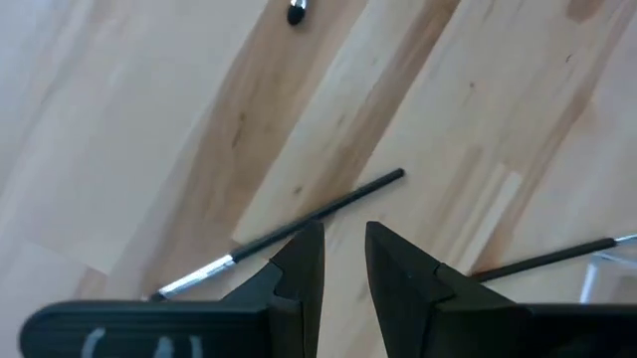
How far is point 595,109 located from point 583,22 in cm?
5.2

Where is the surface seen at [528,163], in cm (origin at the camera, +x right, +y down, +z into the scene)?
(12.3, -1.1, 19.0)

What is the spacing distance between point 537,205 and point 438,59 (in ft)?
0.350

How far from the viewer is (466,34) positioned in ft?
0.588

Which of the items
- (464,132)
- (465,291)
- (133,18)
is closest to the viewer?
(465,291)

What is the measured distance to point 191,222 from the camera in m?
0.170

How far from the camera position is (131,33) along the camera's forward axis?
15.9 centimetres

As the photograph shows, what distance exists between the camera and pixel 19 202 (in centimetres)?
15.9

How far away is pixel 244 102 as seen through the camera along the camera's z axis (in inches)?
6.61

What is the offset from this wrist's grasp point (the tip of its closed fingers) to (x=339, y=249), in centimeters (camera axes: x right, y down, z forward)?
(0.1, 1.9, 7.1)

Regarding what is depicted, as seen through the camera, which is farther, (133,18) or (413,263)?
(133,18)

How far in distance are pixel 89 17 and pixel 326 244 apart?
165mm

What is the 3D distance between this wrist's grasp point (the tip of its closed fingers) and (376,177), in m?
0.077

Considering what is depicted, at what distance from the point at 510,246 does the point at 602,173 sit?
7.4cm

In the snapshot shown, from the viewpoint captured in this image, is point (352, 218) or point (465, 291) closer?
point (465, 291)

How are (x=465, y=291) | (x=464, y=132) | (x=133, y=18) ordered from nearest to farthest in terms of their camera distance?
(x=465, y=291) → (x=133, y=18) → (x=464, y=132)

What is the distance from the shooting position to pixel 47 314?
0.111ft

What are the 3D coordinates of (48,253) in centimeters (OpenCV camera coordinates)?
(-13.9, 3.7, 16.2)

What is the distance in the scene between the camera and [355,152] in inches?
6.98

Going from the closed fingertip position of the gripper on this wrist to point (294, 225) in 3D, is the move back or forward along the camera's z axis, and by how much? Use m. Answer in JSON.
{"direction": "forward", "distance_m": 0.065}

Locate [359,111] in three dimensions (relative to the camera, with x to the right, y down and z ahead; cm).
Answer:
(2.1, -3.8, 17.6)

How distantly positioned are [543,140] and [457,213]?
6.8 centimetres

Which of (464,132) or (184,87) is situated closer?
(184,87)

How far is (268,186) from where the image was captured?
0.173 meters

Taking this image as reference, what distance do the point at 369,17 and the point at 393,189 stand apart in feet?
0.309

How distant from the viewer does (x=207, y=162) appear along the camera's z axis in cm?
16.8

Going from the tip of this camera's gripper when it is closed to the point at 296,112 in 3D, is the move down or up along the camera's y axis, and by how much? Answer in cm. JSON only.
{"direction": "up", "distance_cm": 5.5}
